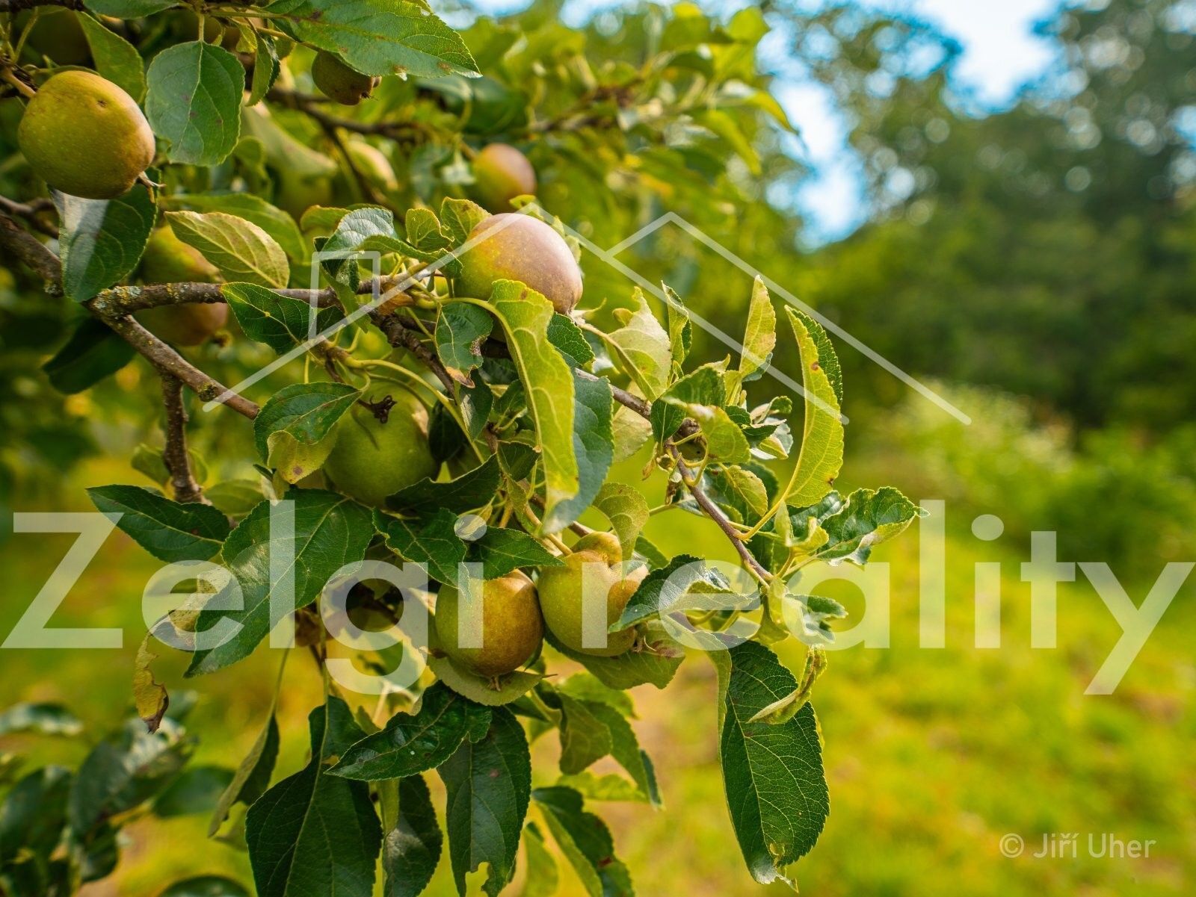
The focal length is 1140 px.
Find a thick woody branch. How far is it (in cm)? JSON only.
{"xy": [183, 295], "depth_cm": 40.8}
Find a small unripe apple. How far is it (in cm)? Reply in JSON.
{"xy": [85, 137], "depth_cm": 40.2}
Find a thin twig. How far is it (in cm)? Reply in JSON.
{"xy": [177, 366], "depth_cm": 43.0}
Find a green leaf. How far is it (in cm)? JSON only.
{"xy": [769, 763], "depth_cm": 39.3}
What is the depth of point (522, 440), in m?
0.401
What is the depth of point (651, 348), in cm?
40.9
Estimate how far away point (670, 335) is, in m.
0.416
